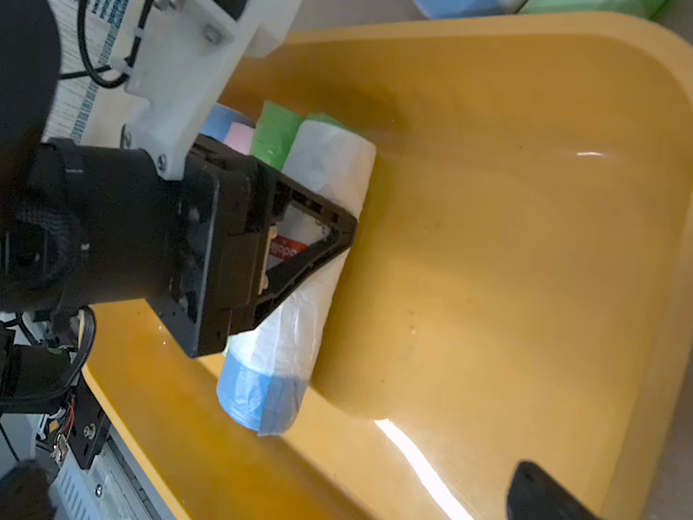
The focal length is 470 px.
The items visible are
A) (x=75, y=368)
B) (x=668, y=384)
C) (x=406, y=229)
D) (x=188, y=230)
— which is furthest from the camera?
(x=75, y=368)

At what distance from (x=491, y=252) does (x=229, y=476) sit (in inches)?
7.38

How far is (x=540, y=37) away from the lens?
0.591 feet

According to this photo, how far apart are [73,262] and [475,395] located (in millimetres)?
187

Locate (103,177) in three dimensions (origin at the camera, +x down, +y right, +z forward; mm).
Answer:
(-26, -84, 150)

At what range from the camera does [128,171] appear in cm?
15.7

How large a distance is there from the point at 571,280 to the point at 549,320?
1.9 cm

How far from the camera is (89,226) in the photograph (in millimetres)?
144

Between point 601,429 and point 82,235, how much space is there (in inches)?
8.27

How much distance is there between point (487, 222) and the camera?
0.829 feet

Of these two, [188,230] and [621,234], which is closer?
[188,230]

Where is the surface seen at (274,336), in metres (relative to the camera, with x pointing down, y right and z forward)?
(0.035, -0.038, 0.238)

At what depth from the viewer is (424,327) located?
0.862 feet

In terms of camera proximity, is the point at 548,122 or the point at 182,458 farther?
the point at 182,458

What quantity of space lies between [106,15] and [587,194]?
74.3cm

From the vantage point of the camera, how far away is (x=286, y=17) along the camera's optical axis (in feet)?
0.584

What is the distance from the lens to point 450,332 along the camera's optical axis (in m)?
0.254

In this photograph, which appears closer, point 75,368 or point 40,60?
point 40,60

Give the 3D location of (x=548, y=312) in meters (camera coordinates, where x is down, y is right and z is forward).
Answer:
(0.021, 0.088, 0.230)

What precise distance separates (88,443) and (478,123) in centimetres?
42.0

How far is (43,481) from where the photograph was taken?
89 millimetres

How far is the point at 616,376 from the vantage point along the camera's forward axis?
0.695 ft

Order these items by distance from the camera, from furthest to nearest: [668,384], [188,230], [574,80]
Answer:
[574,80] > [188,230] > [668,384]
